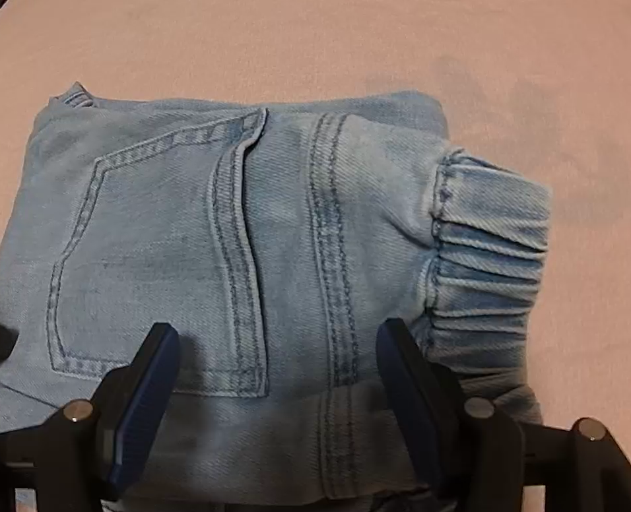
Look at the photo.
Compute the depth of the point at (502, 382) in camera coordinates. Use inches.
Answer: I'd estimate 4.2 inches.
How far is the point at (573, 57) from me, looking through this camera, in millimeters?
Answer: 212 millimeters.
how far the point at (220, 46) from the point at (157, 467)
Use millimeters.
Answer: That's roughly 248 millimeters.
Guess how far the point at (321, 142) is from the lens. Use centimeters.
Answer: It's about 12.9 centimeters away.
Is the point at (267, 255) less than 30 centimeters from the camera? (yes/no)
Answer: Yes.
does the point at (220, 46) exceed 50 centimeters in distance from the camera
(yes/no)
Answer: No.
